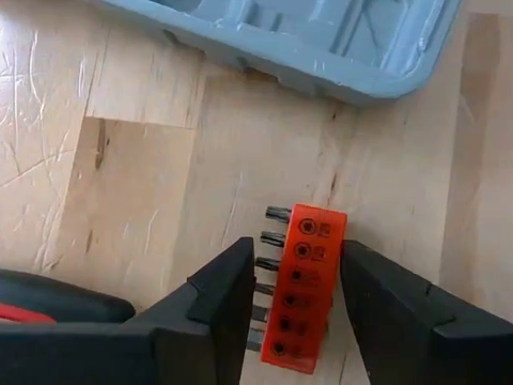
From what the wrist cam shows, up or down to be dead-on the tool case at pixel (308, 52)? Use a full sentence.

In the camera picture, the vertical way to aim at the tool case at pixel (308, 52) is up.

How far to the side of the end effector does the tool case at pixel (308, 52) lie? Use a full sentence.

For the fingers to line up with the tool case at pixel (308, 52), the hand should shift 0.1 inches right.

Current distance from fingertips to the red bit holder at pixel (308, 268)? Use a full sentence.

The red bit holder at pixel (308, 268) sits 0.2 inches from the gripper's fingertips.

